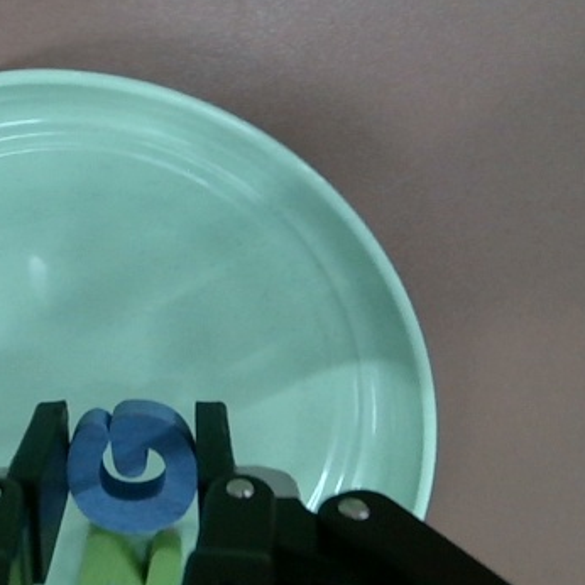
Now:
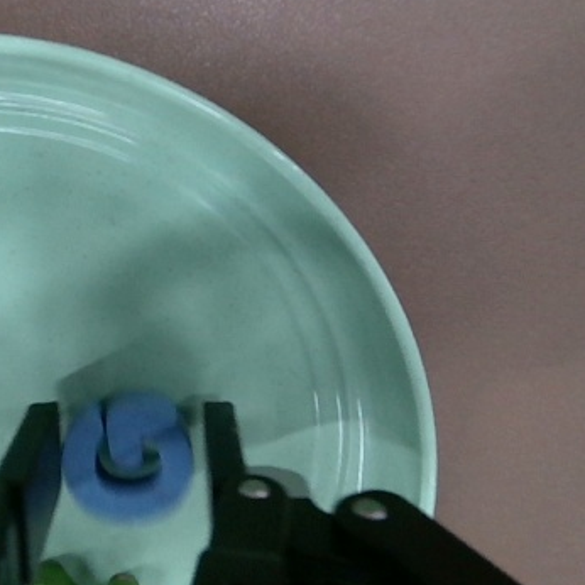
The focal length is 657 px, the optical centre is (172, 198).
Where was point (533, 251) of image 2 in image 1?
[519, 252]
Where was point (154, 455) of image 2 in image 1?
moved
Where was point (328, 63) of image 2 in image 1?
[346, 94]
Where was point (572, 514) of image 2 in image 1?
[556, 483]
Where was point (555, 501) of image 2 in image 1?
[541, 470]
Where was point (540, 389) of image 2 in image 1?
[526, 372]
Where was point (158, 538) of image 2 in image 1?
hidden
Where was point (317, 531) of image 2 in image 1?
on the gripper
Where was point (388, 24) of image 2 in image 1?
[395, 62]
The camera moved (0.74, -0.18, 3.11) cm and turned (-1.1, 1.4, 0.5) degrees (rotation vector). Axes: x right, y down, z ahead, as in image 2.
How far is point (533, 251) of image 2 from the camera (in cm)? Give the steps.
Same point in image 1: (519, 252)
Lens distortion: small
Corrected for the turn = (519, 252) rotated by (1.1, -1.4, -0.5) degrees = (499, 236)
Disparity in x = 499 - 533 = -34 px
Pixels from centre = 499 - 172 = 327 px
Depth = (focal length * move right - pixels from centre * move ahead) / disparity = (657 * 0.74 - 327 * 3.11) / (-34) = (486.18 - 1016.97) / (-34) = -530.79 / (-34) = 15.6 cm
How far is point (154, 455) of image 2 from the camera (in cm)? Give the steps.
Same point in image 1: it moved, so can't triangulate
Depth ≈ 15.3 cm
